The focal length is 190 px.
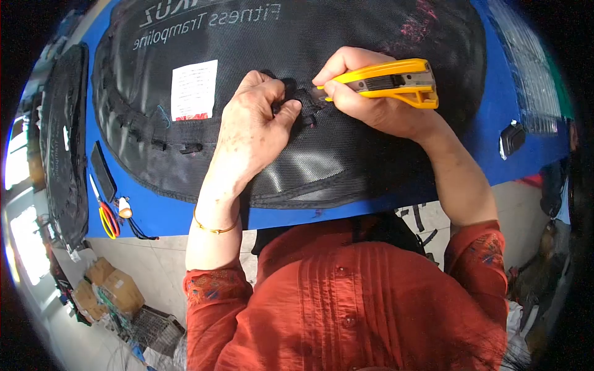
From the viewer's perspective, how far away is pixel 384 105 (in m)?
0.147

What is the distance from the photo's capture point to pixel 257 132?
167 mm

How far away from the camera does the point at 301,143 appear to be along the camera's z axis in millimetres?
240

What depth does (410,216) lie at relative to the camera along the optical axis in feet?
3.230

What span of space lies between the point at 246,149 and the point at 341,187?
148 mm

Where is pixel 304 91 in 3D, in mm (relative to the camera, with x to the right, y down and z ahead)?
(12, -130, 216)

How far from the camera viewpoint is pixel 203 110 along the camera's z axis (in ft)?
0.749

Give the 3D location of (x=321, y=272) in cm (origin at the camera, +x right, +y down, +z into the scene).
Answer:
(3.1, 9.1, 20.3)

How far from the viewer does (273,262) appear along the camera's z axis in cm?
34.7

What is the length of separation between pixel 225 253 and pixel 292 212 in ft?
0.396

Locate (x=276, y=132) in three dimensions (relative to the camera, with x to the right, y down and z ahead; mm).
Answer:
(-18, -60, 177)

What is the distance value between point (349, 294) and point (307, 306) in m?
0.049

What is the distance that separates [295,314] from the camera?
6.68 inches

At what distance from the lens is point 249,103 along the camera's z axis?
161mm

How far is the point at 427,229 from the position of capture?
0.982 metres

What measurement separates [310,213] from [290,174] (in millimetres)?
64
